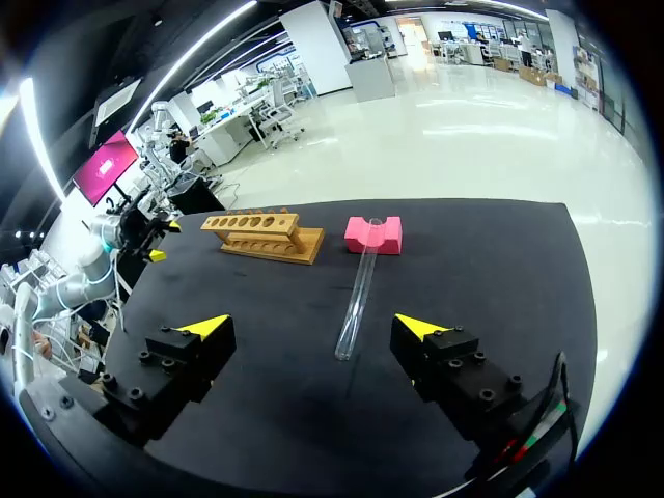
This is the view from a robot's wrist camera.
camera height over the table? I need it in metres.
about 0.271 m

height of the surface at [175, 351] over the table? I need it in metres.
about 0.220 m

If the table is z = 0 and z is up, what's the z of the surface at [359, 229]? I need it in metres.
about 0.036 m

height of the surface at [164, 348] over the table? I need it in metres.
about 0.221 m

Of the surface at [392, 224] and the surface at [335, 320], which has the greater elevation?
the surface at [392, 224]

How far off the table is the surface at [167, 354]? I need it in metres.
about 0.220 m

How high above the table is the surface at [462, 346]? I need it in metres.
about 0.175 m

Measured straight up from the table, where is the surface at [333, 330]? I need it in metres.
about 0.000 m

